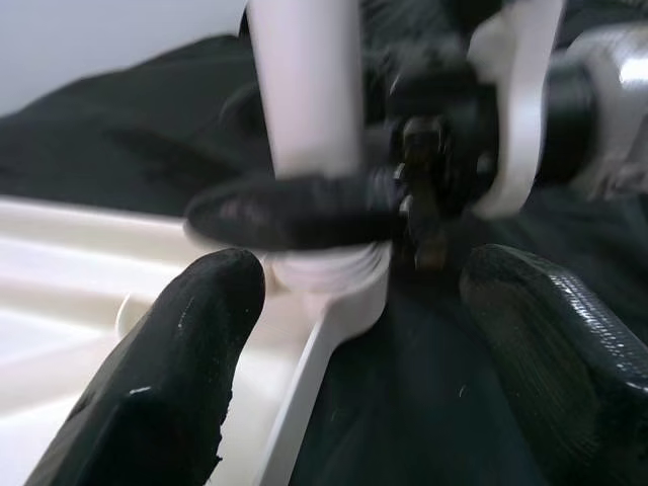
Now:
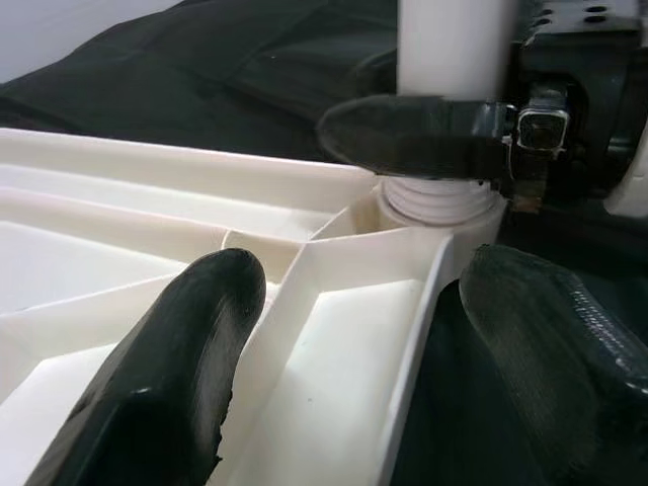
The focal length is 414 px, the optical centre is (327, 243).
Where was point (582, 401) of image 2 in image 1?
on the gripper
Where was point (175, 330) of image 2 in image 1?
on the gripper
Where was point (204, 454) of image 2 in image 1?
on the gripper
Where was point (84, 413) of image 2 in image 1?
on the gripper
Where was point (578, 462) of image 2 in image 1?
on the gripper
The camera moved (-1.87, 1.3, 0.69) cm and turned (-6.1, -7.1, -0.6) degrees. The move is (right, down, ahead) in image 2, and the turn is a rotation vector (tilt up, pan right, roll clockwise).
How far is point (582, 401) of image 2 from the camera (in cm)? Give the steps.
Match in image 1: it moves with the camera, so can't triangulate
Depth by eye ≈ 6.1 cm
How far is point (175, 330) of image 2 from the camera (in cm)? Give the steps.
Match in image 1: it moves with the camera, so can't triangulate
Depth by eye ≈ 6.4 cm
